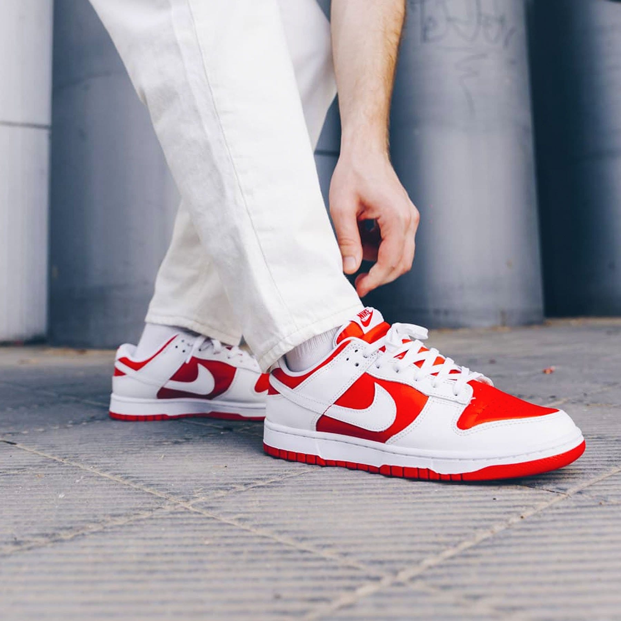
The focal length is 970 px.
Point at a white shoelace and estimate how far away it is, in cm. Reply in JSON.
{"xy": [419, 356], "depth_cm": 88.6}
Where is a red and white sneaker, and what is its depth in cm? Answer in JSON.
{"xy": [410, 412], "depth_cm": 86.0}
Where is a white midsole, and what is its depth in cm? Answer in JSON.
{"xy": [395, 454], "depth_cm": 85.4}
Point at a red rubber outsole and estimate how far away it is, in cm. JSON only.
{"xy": [434, 475], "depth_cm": 83.3}
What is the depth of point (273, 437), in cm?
92.5
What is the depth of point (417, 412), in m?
0.858
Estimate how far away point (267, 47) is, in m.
0.886
